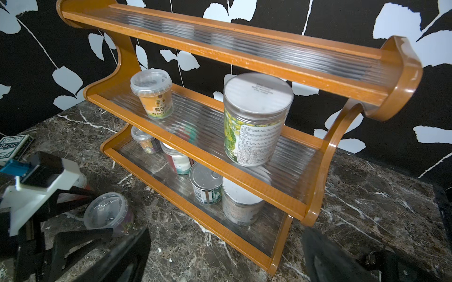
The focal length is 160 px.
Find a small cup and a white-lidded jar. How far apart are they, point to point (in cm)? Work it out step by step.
Small cup: pixel (149, 143), depth: about 40.4 cm
White-lidded jar: pixel (258, 98), depth: about 18.4 cm
Offset across the image: about 23.3 cm
Depth offset = 40.4 - 18.4 = 22.0 cm
Distance = sqrt(offset across the image^2 + depth offset^2) = sqrt(23.3^2 + 22.0^2) = 32.0 cm
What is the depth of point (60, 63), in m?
0.569
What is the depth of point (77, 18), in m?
0.264
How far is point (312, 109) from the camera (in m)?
0.467
